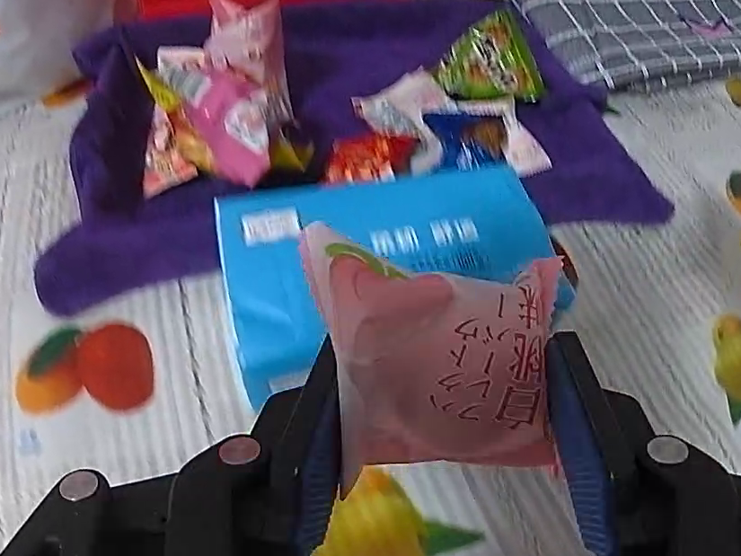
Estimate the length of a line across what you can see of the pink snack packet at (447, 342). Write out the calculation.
Physical size ~ 4.5 cm
Endpoints: (337, 358), (549, 328)
Size in pixels = sqrt((549 - 337)**2 + (358 - 328)**2) = 214 px
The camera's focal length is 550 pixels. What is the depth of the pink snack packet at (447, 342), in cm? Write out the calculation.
Depth = focal length * physical size / size in pixels = 550 * 4.5 / 214 = 11.6 cm
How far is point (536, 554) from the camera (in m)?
0.21
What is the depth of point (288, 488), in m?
0.07
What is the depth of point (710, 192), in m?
0.40
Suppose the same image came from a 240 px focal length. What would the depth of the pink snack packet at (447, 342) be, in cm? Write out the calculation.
Depth = focal length * physical size / size in pixels = 240 * 4.5 / 214 = 5.0 cm
